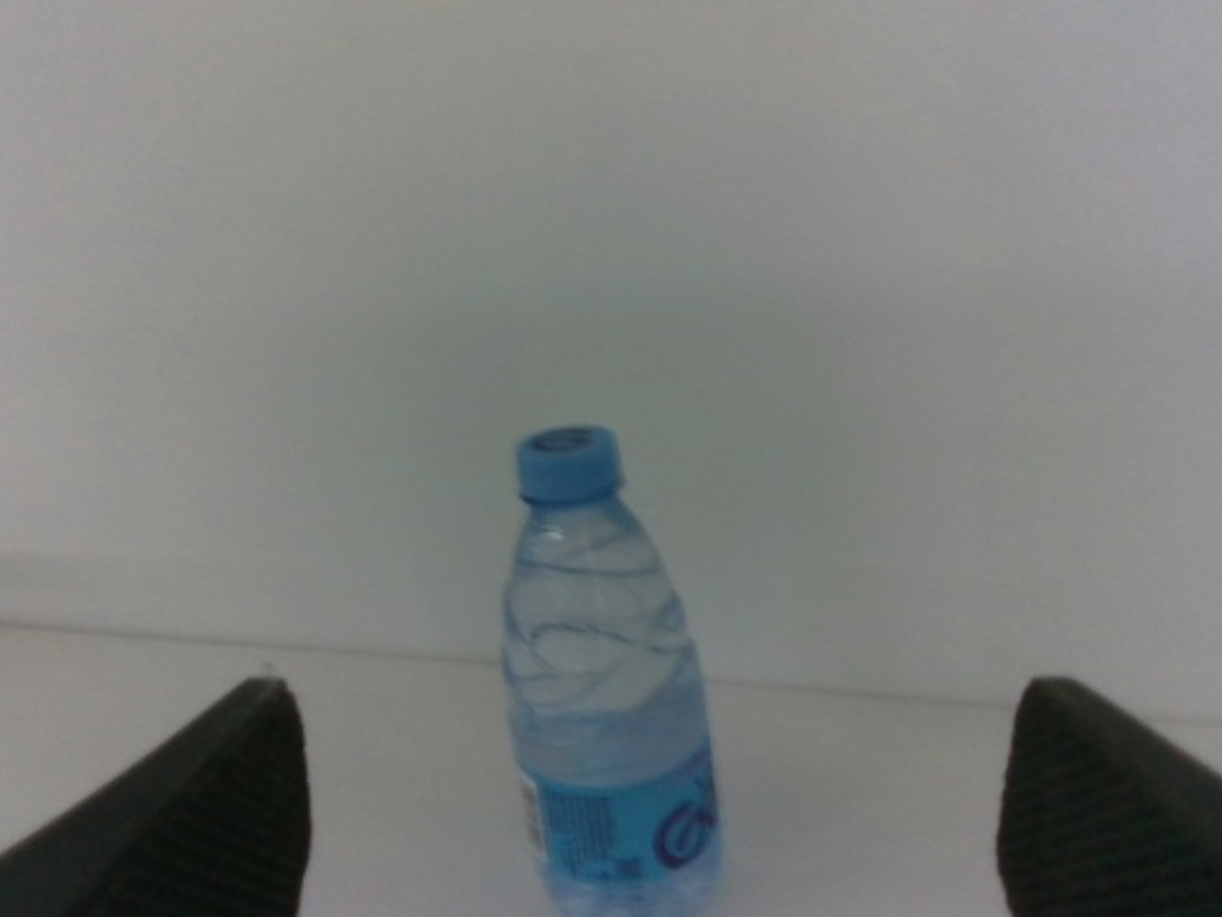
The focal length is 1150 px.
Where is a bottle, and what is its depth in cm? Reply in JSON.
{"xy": [609, 689], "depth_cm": 35.7}
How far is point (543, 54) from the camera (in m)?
0.448
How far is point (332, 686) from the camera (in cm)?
55.9
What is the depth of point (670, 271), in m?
0.461
